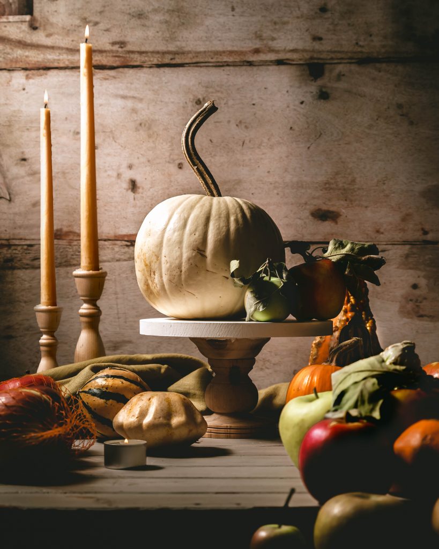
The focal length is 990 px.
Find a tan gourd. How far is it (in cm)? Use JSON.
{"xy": [202, 244], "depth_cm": 106.8}
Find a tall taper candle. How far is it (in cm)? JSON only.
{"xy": [88, 164], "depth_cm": 119.4}
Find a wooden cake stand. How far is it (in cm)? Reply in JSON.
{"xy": [232, 365], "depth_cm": 108.9}
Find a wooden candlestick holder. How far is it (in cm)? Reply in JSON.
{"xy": [89, 314], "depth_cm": 118.4}
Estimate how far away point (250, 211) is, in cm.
109.5
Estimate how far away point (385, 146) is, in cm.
132.2
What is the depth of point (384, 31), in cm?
132.1
